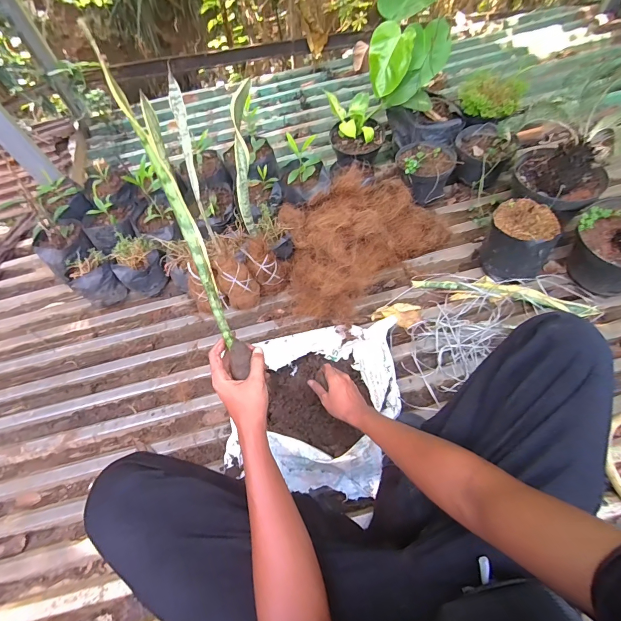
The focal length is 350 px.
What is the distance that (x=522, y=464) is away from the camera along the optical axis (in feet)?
1.58

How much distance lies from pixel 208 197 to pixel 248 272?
0.902ft

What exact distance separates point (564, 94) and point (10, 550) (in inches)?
66.25

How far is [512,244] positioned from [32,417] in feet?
4.17

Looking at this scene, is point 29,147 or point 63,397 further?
point 29,147

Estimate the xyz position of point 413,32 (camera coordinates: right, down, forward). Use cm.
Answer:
(26.6, -71.7, 90.7)

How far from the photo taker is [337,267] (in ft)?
3.05

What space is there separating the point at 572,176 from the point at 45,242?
1.45 meters

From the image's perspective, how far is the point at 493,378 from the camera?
0.50 metres

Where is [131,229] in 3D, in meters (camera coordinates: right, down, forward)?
(-0.523, -0.238, 1.025)

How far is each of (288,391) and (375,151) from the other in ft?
2.58

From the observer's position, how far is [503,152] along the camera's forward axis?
1035mm

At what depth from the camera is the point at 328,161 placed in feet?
4.01

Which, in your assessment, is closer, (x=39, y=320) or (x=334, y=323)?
(x=334, y=323)

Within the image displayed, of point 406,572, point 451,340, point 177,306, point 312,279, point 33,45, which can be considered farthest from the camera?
point 33,45

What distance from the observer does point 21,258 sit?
1.19 m

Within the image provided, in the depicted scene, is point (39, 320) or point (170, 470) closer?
point (170, 470)

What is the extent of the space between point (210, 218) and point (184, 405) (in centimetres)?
51.2

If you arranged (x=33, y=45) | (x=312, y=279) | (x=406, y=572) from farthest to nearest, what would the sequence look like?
(x=33, y=45)
(x=312, y=279)
(x=406, y=572)

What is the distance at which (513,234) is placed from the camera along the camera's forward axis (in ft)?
2.73

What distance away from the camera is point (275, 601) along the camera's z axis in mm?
395

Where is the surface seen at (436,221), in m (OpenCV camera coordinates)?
(0.364, -0.258, 1.012)

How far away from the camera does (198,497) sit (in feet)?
1.55
